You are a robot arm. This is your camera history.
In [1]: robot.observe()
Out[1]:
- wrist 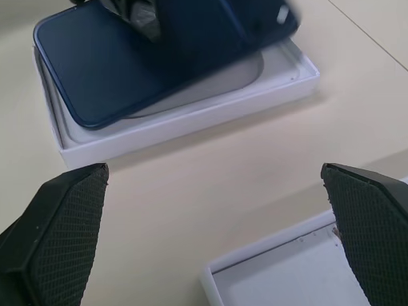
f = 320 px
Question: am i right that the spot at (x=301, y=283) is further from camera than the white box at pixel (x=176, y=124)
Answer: no

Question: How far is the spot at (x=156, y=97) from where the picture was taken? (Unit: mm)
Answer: 189

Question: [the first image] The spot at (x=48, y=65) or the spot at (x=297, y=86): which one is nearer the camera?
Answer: spot at (x=48, y=65)

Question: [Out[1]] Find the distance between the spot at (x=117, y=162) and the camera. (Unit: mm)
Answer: 180

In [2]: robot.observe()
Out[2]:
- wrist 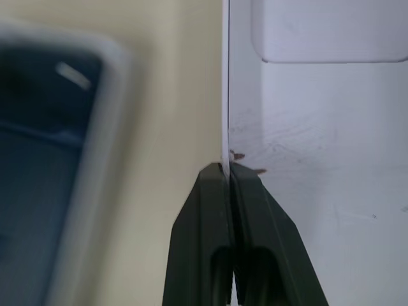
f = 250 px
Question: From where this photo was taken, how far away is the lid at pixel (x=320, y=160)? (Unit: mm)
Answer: 109

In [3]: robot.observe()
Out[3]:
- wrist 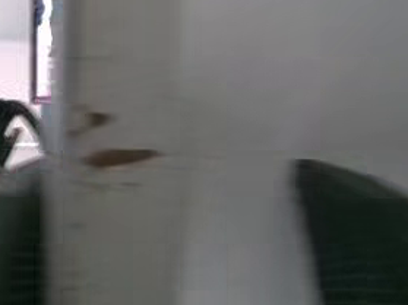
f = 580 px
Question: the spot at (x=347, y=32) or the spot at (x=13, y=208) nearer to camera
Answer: spot at (x=13, y=208)

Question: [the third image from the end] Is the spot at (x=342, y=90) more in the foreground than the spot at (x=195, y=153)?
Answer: no

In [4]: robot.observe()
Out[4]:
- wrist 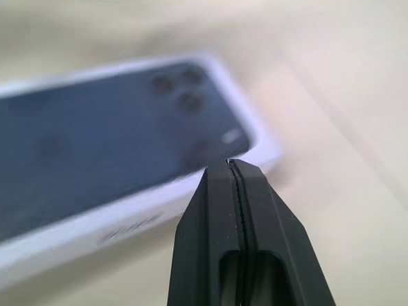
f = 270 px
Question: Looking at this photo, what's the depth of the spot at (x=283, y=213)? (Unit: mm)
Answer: 69

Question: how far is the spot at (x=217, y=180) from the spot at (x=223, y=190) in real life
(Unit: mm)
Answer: 4

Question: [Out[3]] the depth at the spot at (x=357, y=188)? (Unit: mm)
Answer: 91

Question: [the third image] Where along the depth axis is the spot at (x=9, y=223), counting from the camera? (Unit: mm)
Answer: 76

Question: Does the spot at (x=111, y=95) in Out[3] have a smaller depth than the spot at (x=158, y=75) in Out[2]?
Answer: yes

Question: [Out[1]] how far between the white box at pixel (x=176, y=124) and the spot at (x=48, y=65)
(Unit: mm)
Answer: 83

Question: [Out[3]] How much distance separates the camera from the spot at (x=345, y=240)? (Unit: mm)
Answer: 87

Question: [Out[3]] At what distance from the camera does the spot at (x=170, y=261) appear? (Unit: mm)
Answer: 99

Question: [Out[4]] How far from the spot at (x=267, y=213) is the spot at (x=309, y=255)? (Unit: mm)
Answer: 13

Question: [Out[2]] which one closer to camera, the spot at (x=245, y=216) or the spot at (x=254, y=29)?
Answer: spot at (x=245, y=216)

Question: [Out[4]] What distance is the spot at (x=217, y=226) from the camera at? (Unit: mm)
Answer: 63

